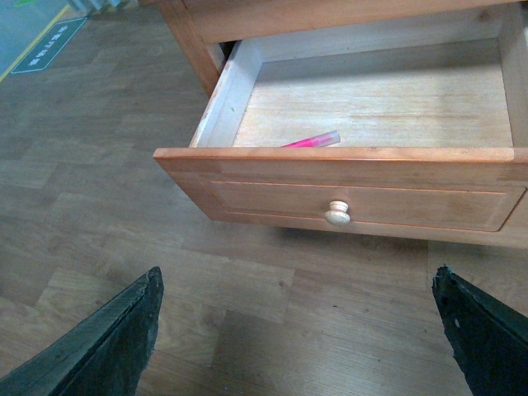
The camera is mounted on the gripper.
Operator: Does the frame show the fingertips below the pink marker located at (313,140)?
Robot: Yes
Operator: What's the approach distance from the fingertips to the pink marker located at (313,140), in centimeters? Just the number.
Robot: 32.1
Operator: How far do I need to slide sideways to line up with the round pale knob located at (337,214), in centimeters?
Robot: 6.2 right
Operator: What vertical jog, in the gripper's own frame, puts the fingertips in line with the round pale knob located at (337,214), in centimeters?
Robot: 9.9 down
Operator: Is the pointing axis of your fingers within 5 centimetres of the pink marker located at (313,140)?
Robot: No
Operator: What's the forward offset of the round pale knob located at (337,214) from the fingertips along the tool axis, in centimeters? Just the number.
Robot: 19.2
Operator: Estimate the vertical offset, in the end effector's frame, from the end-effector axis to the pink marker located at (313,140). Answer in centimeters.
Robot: 7.0 down
